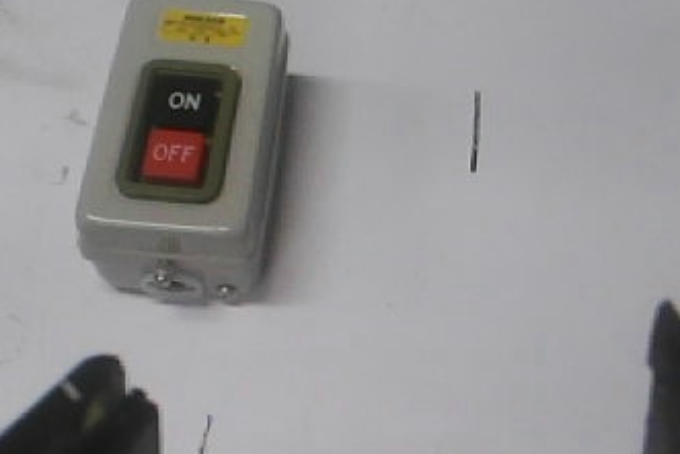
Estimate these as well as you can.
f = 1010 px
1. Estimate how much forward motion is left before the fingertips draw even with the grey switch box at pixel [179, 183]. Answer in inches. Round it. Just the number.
8
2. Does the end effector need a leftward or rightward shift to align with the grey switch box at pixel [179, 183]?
left
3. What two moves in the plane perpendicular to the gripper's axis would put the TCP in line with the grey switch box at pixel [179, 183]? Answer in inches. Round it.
3 left / 2 down
